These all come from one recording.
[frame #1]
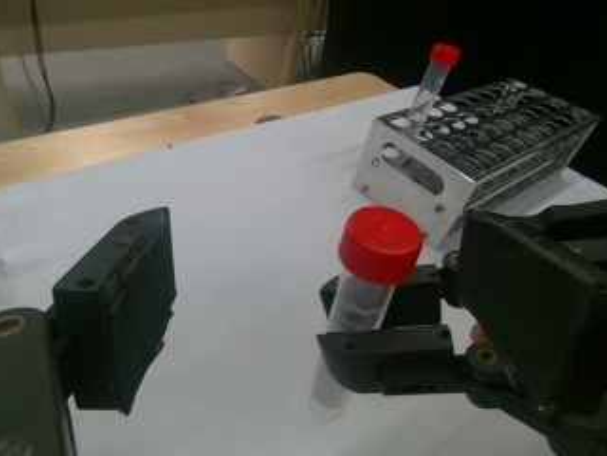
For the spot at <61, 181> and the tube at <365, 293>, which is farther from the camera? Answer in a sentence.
Of the spot at <61, 181> and the tube at <365, 293>, the more distant from the viewpoint is the spot at <61, 181>.
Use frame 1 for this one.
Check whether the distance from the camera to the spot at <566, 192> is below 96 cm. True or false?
true
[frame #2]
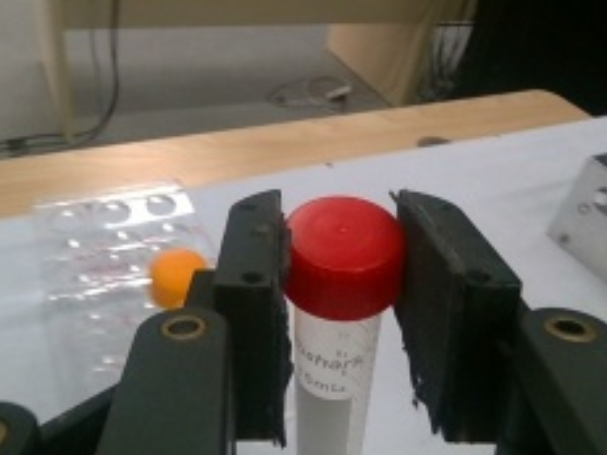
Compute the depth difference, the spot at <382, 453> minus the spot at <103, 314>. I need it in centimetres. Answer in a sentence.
How much farther the spot at <382, 453> is than the spot at <103, 314> from the camera: 5 cm.
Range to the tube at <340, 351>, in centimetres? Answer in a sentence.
From the lens, the tube at <340, 351> is about 11 cm away.
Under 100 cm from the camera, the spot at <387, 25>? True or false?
false
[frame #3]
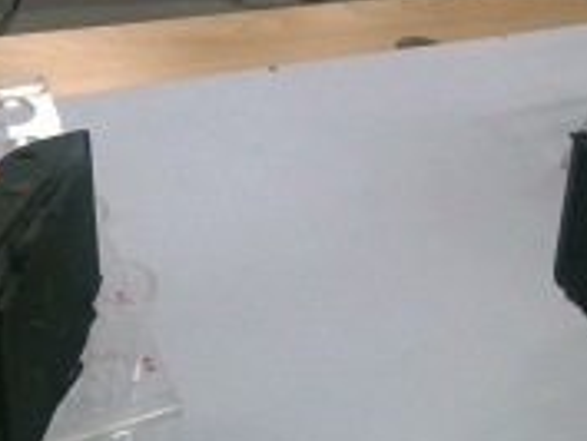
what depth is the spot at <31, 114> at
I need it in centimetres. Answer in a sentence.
The picture puts the spot at <31, 114> at a depth of 26 cm.
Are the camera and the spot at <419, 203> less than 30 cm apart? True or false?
false
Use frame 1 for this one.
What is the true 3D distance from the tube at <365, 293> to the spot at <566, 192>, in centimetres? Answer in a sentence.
Between the tube at <365, 293> and the spot at <566, 192>, the distance is 44 cm.
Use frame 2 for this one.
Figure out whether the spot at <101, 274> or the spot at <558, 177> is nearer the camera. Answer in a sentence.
Between the spot at <558, 177> and the spot at <101, 274>, the one closer to the camera is the spot at <101, 274>.
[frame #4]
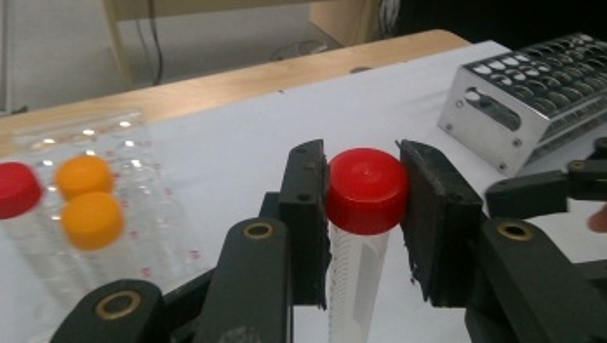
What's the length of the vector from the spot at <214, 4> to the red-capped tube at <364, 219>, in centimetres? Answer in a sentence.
Between the spot at <214, 4> and the red-capped tube at <364, 219>, the distance is 155 cm.
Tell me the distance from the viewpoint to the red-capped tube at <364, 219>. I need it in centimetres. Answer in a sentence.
The distance from the camera to the red-capped tube at <364, 219> is 10 cm.
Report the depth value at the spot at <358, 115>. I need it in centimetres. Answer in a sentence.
The depth of the spot at <358, 115> is 42 cm.
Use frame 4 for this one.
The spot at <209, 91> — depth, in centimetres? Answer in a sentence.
The spot at <209, 91> is at a depth of 47 cm.
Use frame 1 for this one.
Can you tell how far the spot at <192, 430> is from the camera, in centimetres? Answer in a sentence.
Relative to the camera, the spot at <192, 430> sits at a depth of 21 cm.
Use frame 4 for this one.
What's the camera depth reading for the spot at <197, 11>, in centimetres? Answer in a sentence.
The camera's distance to the spot at <197, 11> comes out to 144 cm.
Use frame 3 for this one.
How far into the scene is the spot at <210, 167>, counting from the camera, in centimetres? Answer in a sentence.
The picture puts the spot at <210, 167> at a depth of 37 cm.
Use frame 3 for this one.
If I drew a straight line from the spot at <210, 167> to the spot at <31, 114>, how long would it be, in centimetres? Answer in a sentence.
From the spot at <210, 167> to the spot at <31, 114> it is 12 cm.
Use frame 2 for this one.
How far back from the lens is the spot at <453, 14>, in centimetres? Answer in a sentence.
From where the picture was taken, the spot at <453, 14> is about 185 cm away.
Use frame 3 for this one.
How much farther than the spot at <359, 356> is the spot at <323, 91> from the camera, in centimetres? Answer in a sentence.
Taking the spot at <359, 356> as the reference, the spot at <323, 91> is farther away by 14 cm.
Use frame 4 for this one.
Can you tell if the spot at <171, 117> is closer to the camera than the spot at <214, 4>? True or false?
true
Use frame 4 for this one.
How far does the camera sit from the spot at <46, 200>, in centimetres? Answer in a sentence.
The spot at <46, 200> lies at roughly 21 cm from the camera.
